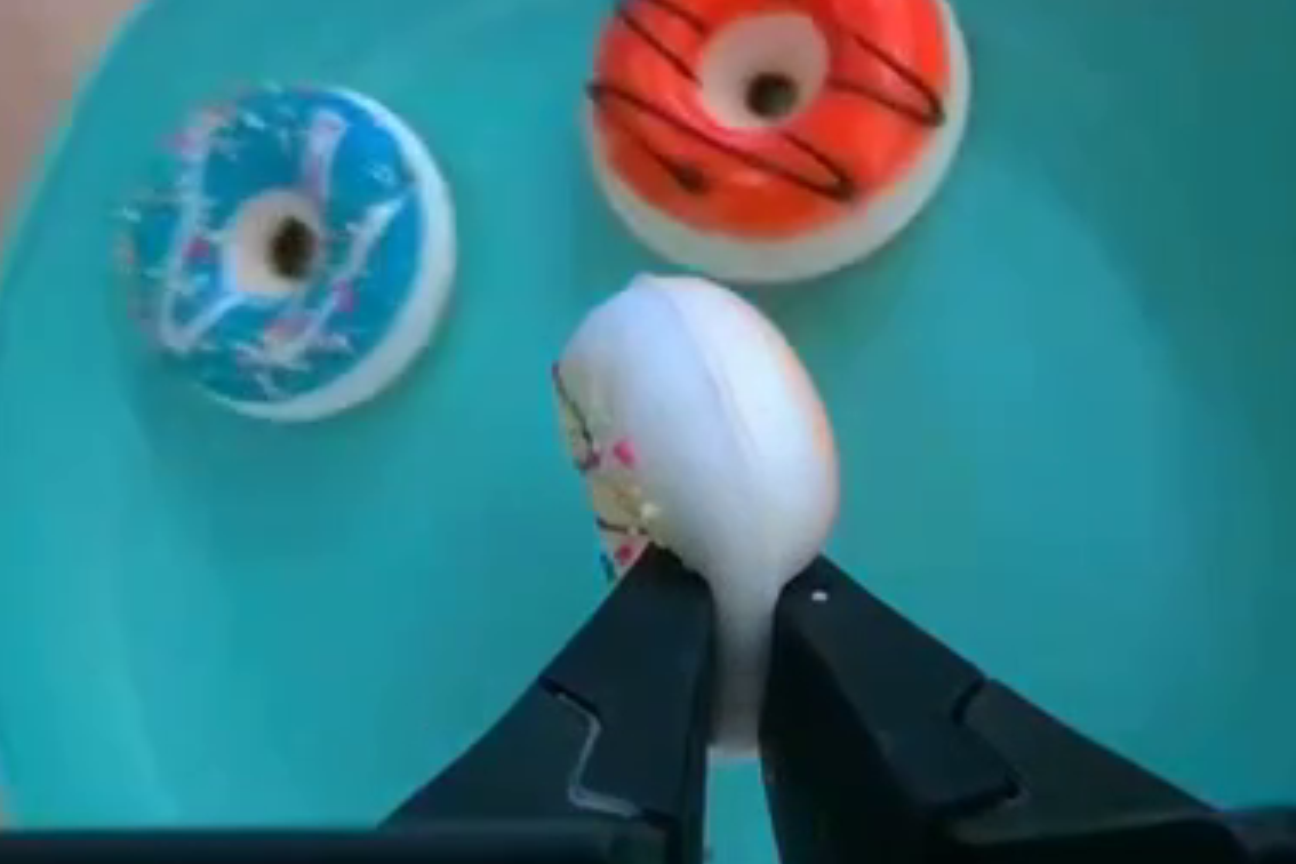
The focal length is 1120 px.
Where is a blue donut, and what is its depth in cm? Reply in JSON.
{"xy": [293, 231], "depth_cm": 16.3}
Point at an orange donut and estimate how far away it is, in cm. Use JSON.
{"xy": [780, 56], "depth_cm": 14.1}
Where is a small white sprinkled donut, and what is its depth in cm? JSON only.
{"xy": [690, 409], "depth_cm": 9.2}
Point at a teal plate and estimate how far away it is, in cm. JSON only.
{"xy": [1170, 361], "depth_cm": 14.1}
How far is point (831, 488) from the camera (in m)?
0.096
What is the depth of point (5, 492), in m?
0.166
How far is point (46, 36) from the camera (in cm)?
21.4
